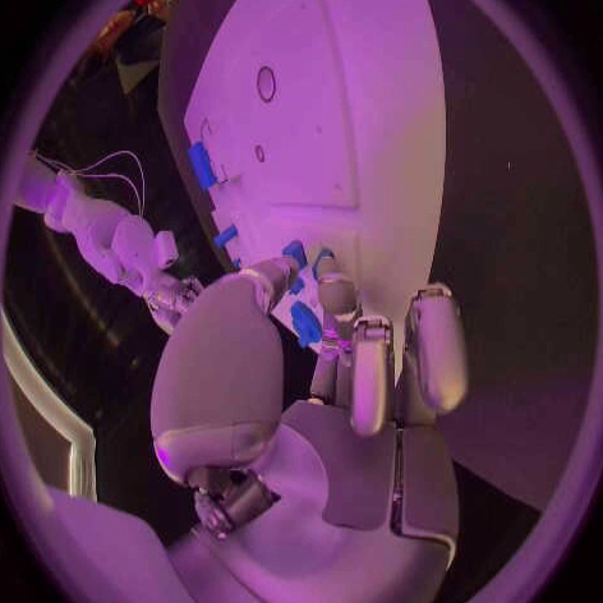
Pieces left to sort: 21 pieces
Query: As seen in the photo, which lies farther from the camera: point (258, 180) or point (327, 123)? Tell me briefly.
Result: That's point (258, 180).
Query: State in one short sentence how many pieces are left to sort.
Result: There are 21 pieces left to sort.
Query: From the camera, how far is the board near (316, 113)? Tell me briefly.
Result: It's about 82mm away.
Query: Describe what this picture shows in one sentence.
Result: A robotic hand reaches toward small blue objects by a large pale panel, with another robotic arm at the left, all under a purple tint.
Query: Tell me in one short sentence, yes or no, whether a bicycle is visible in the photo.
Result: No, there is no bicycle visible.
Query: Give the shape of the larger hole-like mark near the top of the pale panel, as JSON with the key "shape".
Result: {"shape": "oval"}
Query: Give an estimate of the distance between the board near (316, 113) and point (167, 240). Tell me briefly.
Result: Just about 301mm.
